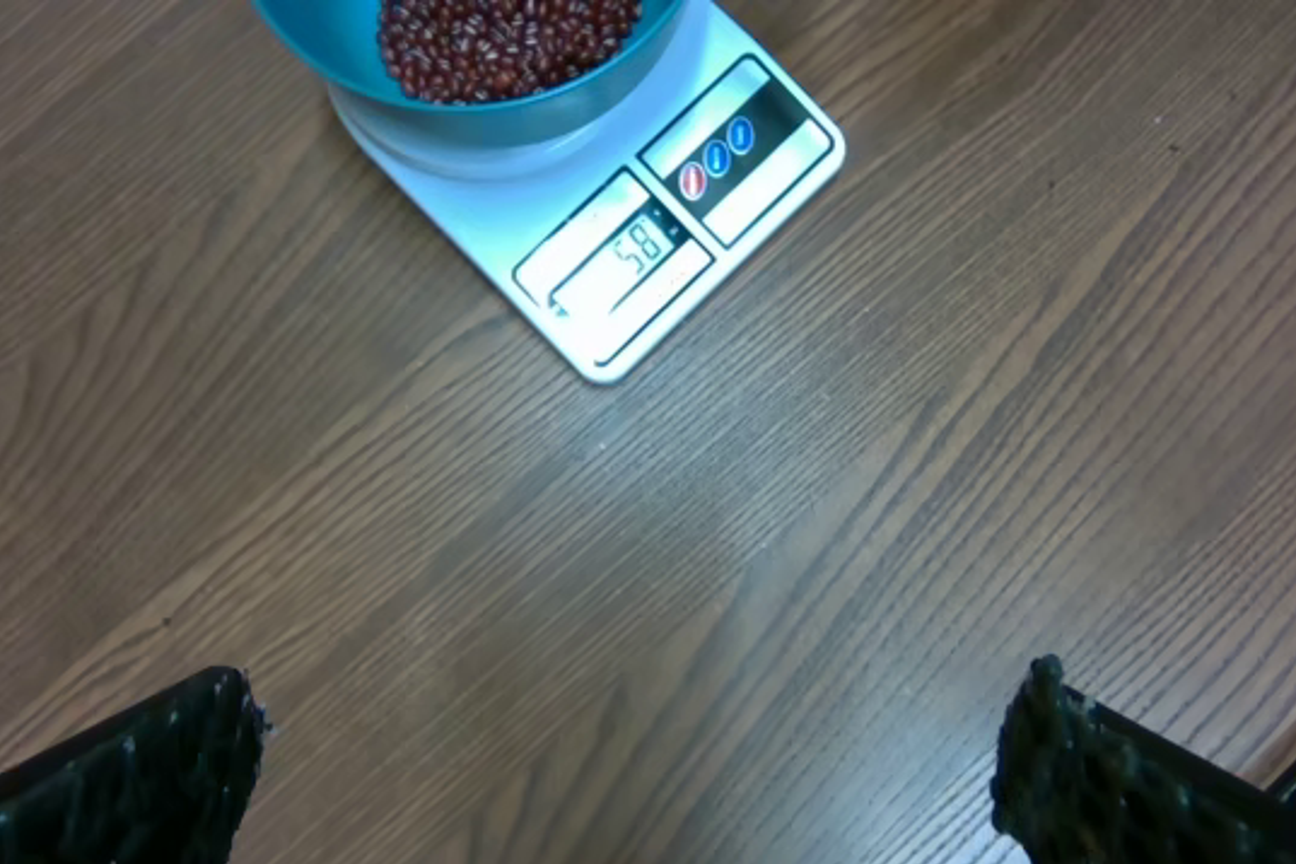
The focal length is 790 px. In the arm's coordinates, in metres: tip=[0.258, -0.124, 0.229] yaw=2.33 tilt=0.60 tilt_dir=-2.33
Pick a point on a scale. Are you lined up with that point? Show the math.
Scale: at (606, 218)
Going straight down, the gripper lands at: (655, 595)
Offset right in the picture ≈ -0.020 m
Offset up in the picture ≈ 0.156 m
Picture right, in the arm's axes = (cos(yaw), sin(yaw)) = (cos(2.33), sin(2.33)) = (-0.688, 0.725)
Picture up, in the arm's axes = (-sin(yaw), cos(yaw)) = (-0.725, -0.688)
Move = offset right · picture right + offset up · picture up = -0.020 · (-0.688, 0.725) + 0.156 · (-0.725, -0.688) = (-0.099, -0.122) m
Goal = tip + move = (0.258, -0.124) + (-0.099, -0.122) = (0.159, -0.246) m
Length of the move = √((-0.099)² + (-0.122)²) = 0.157 m
Lined up (within 0.02 m)? 0.157 ≥ 0.02, so no
